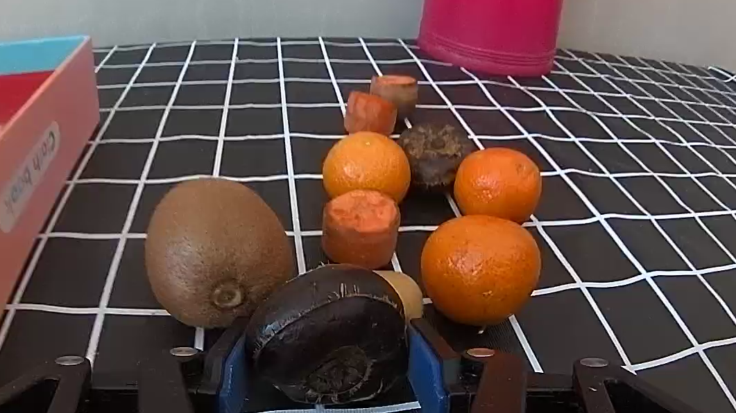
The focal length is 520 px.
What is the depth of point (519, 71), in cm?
41.7
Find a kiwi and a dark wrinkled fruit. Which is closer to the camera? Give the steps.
Kiwi: pixel (218, 253), depth ≈ 15.5 cm
Dark wrinkled fruit: pixel (326, 337), depth ≈ 12.2 cm
Comparison: 12.2 < 15.5
Closer: dark wrinkled fruit
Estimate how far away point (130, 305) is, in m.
0.181
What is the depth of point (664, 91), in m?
0.437
